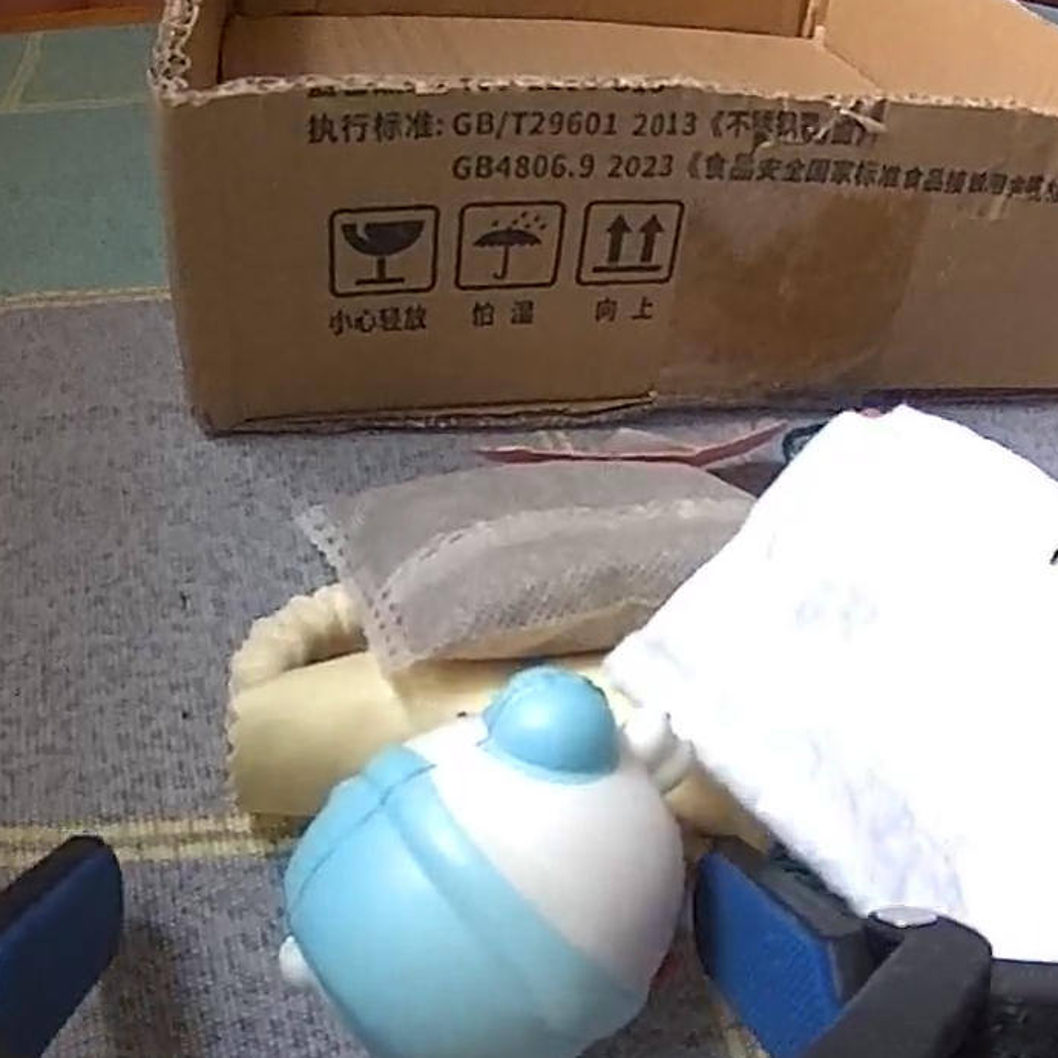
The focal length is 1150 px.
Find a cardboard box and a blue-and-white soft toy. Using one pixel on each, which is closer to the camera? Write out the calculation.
Cardboard box: at (499, 141), depth: about 19.0 cm
Blue-and-white soft toy: at (482, 896), depth: about 11.7 cm
Comparison: 11.7 < 19.0
Answer: blue-and-white soft toy
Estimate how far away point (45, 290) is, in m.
0.270
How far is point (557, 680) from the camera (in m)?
0.130
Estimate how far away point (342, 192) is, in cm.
19.4
